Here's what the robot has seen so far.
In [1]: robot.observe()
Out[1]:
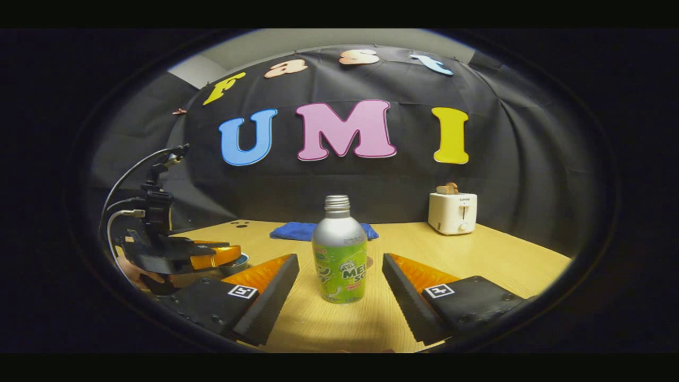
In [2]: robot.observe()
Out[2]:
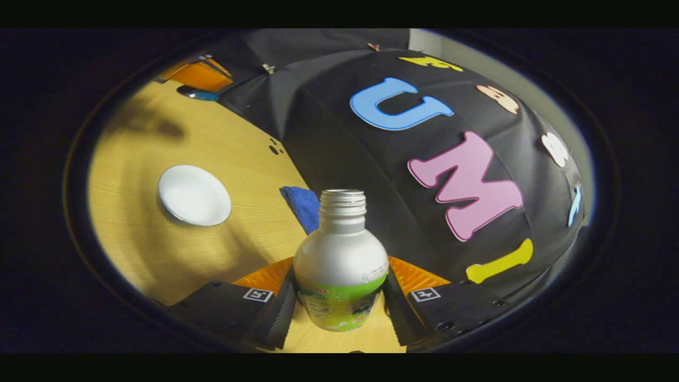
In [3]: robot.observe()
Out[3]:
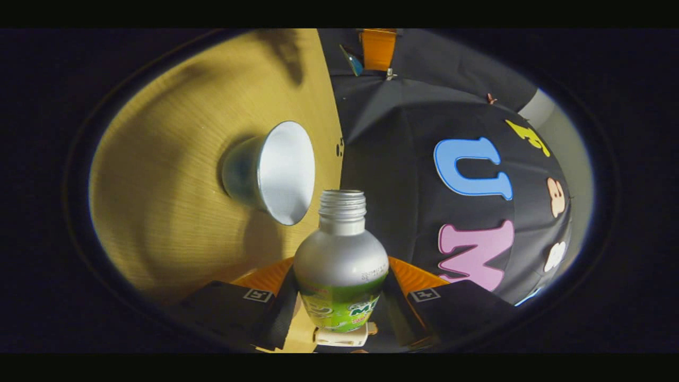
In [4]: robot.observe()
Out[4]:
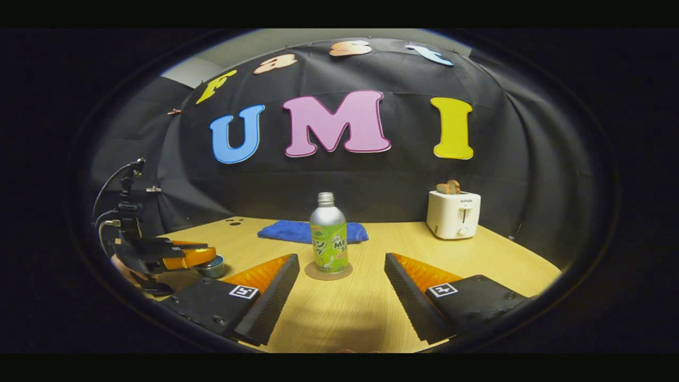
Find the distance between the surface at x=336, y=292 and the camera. It's 9.7 inches away.
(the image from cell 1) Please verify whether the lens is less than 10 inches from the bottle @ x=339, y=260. yes
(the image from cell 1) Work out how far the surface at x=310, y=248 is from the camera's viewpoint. Roughly 17.3 inches.
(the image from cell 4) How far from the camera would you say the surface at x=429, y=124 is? That's 18.1 inches.
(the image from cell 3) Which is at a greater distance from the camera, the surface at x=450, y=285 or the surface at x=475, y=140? The surface at x=475, y=140 lies farther out.
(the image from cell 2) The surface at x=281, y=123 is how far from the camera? About 22.7 inches from the camera.
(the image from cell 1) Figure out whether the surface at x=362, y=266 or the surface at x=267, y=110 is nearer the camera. It's the surface at x=362, y=266.
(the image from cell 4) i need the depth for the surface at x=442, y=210 16.4 inches, roughly.
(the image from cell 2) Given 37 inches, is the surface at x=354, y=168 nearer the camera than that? yes
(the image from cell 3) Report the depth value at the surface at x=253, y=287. Maybe 2.9 inches.
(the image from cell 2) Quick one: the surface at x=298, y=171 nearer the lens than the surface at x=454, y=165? no
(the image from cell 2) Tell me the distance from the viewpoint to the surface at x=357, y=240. It's 3.8 inches away.
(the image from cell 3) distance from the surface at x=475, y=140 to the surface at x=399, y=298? The distance is about 25.7 inches.
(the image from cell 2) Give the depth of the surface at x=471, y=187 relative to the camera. It's roughly 15.3 inches from the lens.
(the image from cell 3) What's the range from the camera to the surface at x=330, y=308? I'd estimate 3.4 inches.
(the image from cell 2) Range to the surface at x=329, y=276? That's 3.3 inches.
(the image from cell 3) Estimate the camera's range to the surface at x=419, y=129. Roughly 20.0 inches.
